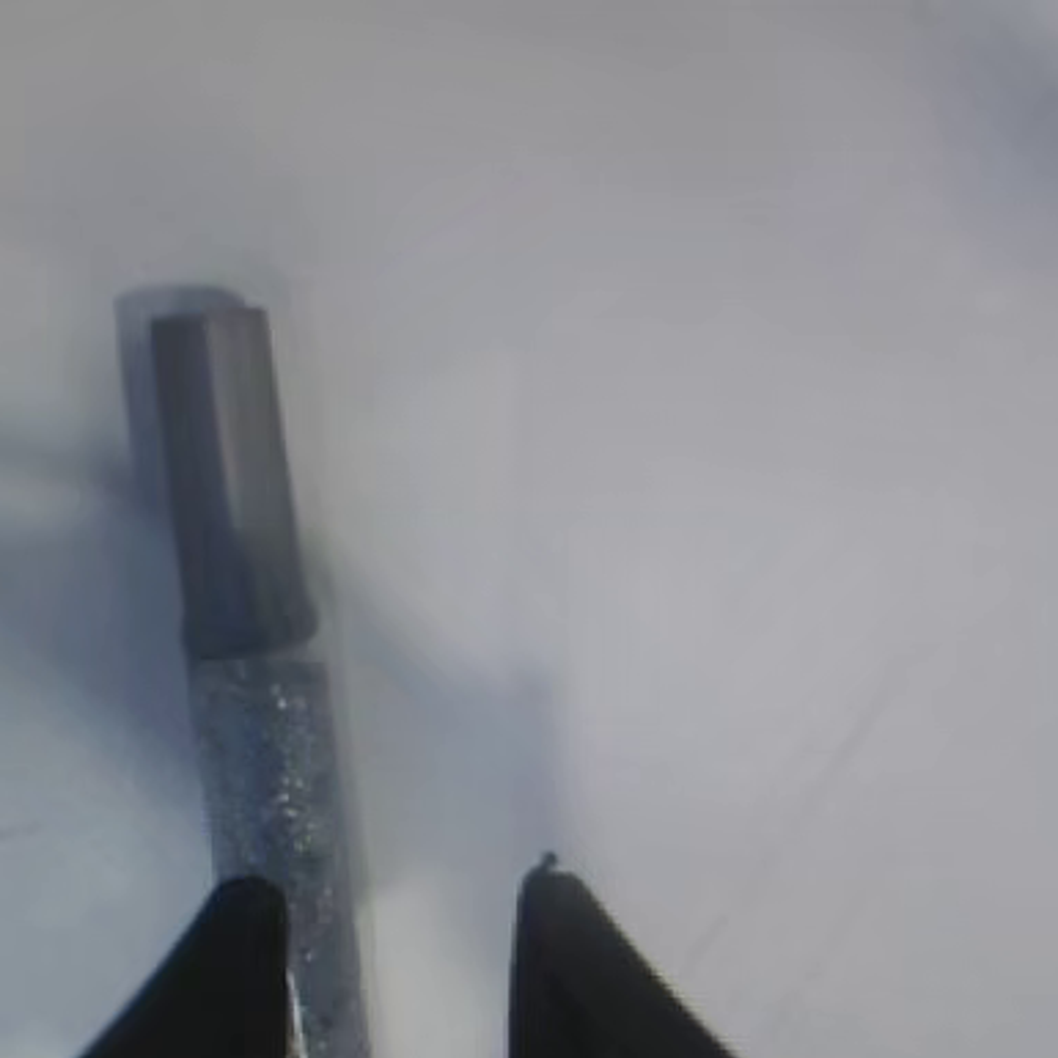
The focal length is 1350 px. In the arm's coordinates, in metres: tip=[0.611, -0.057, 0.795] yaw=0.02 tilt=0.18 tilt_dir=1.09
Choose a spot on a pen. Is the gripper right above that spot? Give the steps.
Pen: at (245, 746)
Going straight down, the gripper lands at: (378, 854)
Offset right in the image ≈ -0.015 m
Offset up in the image ≈ 0.015 m
Image right, in the arm's axes = (cos(yaw), sin(yaw)) = (cos(0.02), sin(0.02)) = (1.000, 0.020)
Image up, in the arm's axes = (-sin(yaw), cos(yaw)) = (-0.020, 1.000)
Move = offset right × image right + offset up × image up = -0.015 × (1.000, 0.020) + 0.015 × (-0.020, 1.000) = (-0.015, 0.015) m
Target = tip + move = (0.611, -0.057) + (-0.015, 0.015) = (0.596, -0.042) m
Length of the move = √((-0.015)² + 0.015²) = 0.021 m
Lined up (within 0.02 m)? 0.021 ≥ 0.02, so no
